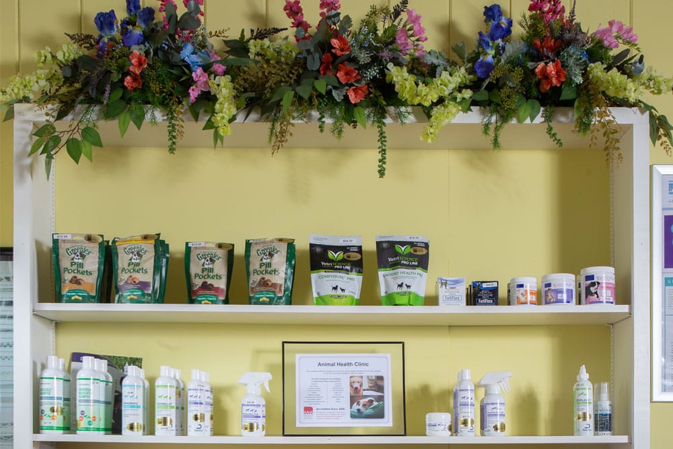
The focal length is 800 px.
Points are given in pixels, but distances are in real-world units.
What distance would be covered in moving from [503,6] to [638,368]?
1194mm

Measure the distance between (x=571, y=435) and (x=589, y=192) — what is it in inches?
29.6

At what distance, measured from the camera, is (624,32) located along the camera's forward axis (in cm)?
231

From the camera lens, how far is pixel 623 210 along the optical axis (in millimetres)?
2352

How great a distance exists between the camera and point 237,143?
2.49m

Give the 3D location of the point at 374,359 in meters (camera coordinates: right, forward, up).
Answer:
(0.11, 2.37, -0.40)

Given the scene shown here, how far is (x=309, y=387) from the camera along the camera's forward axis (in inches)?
91.9

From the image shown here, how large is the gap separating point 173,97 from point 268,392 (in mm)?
928

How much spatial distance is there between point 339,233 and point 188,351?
0.59m

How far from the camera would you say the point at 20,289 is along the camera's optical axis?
7.28ft

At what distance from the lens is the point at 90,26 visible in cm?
255

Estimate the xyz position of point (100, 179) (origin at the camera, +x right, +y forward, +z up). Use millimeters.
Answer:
(-739, 2521, 141)

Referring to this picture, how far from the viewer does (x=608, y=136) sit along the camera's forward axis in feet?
7.22

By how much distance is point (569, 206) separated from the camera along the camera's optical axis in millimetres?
2543

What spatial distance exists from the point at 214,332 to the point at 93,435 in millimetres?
474

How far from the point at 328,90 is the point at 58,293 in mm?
957

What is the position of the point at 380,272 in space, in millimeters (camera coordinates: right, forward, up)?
(127, 2314, -137)

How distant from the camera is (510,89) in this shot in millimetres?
2215
